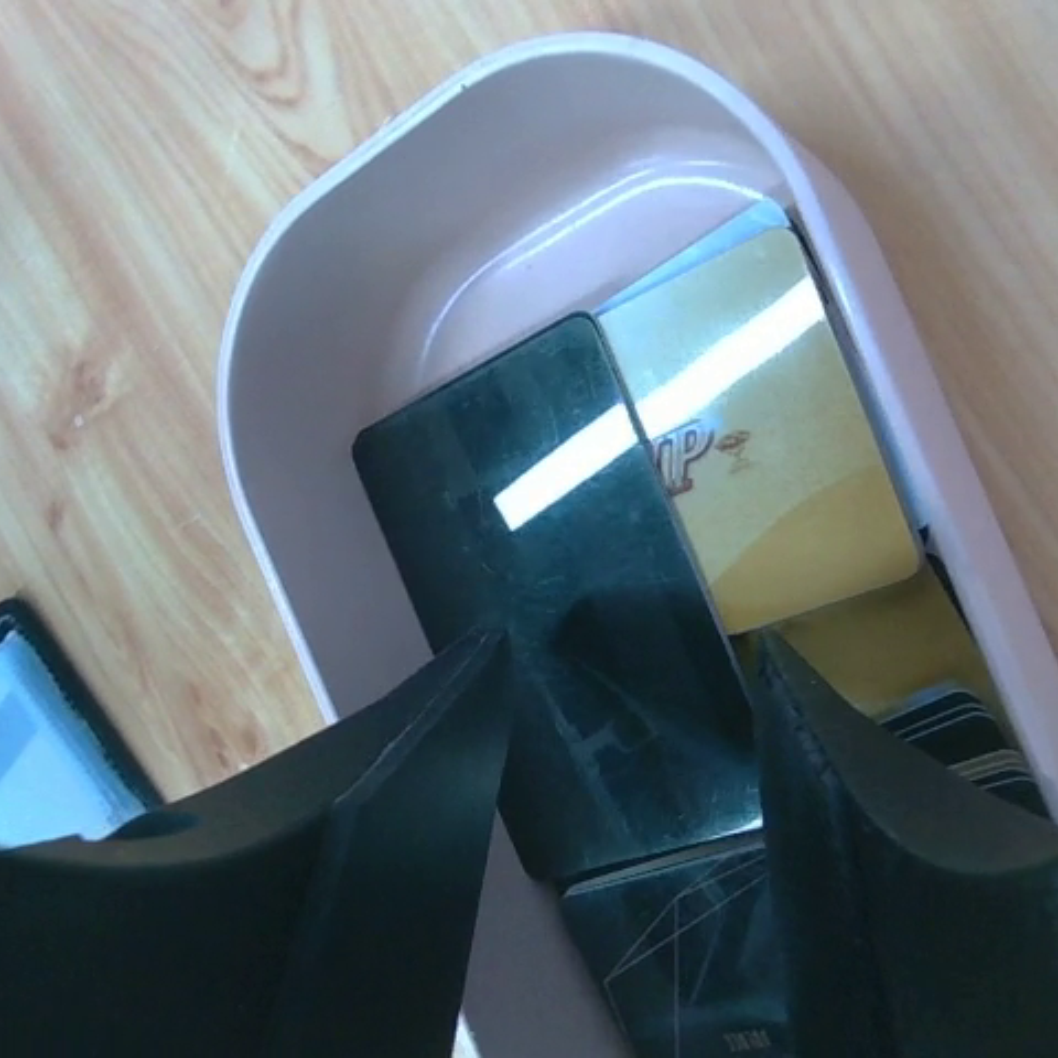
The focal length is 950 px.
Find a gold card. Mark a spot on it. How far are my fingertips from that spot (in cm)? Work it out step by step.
Where the fingertips would meet: pixel (623, 648), depth: about 14.9 cm
Gold card: pixel (726, 347), depth: about 14.0 cm
Forward = object depth - fingertip depth = 14.0 - 14.9 = -0.9 cm
Right of the fingertips: about 1.5 cm
Down from the fingertips: about -4.5 cm
Total distance = sqrt(forward^2 + right^2 + down^2) = sqrt((-0.9)^2 + 1.5^2 + (-4.5)^2) = 4.8 cm
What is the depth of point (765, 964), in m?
0.156
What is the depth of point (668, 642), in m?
0.151
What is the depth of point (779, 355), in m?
0.138
